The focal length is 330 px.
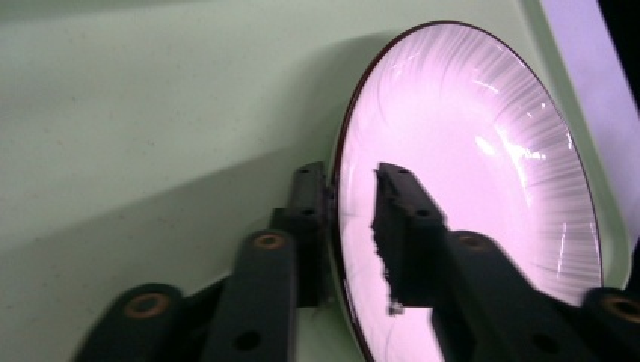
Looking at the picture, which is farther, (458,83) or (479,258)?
(458,83)

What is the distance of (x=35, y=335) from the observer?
0.081 m

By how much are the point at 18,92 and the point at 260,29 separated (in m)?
0.079

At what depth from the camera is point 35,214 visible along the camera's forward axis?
0.084 metres

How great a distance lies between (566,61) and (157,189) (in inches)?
13.75

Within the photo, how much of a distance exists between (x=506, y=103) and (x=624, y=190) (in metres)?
0.241

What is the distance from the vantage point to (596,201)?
0.268m

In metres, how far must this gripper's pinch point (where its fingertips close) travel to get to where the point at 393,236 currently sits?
0.032

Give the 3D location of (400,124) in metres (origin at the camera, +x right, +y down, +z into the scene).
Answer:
(0.035, -0.025, 0.141)

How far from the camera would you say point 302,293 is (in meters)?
0.080

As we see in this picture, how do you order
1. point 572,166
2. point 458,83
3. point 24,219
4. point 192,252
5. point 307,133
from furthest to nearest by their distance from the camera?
point 572,166 → point 458,83 → point 307,133 → point 192,252 → point 24,219

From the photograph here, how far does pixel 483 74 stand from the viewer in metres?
0.168

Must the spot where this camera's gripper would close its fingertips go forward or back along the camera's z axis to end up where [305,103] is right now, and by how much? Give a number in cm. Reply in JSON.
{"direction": "forward", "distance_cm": 2.1}

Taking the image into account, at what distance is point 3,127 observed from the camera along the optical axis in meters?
0.083

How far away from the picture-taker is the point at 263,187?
0.119 metres

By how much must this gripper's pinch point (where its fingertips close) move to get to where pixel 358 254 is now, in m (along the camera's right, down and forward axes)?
(0.004, 0.018, 0.001)

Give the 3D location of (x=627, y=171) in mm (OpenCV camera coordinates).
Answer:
(310, -10, 329)

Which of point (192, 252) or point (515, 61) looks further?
point (515, 61)

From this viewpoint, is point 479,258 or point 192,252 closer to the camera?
point 479,258

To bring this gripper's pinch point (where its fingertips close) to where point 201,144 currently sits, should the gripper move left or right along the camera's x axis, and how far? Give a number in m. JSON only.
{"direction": "left", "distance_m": 0.049}

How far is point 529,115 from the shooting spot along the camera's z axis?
18.3cm

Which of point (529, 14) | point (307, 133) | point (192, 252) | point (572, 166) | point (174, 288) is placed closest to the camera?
point (174, 288)

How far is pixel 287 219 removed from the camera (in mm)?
77

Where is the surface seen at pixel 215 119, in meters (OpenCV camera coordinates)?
(-0.036, -0.021, 0.113)

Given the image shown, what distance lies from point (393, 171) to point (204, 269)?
2.63 inches

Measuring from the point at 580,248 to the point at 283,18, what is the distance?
0.651 feet

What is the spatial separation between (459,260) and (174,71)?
0.334 ft
